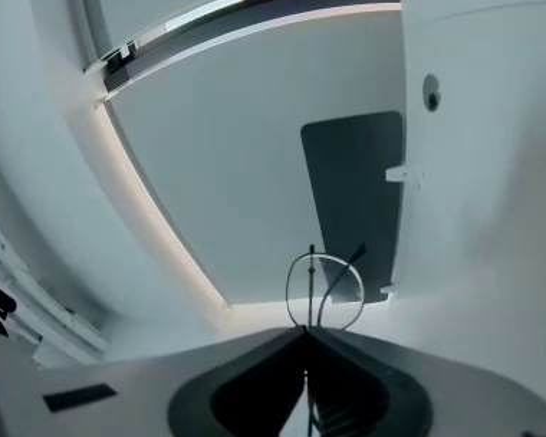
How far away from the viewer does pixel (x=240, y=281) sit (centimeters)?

123.5 centimeters.

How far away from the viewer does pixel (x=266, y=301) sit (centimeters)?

133.9 centimeters.

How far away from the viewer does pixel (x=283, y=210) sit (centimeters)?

88.8 centimeters.

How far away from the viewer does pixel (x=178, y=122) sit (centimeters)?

73.3 centimeters.

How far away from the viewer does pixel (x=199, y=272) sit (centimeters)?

125.4 centimeters.

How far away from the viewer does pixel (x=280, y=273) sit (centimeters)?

113.7 centimeters.

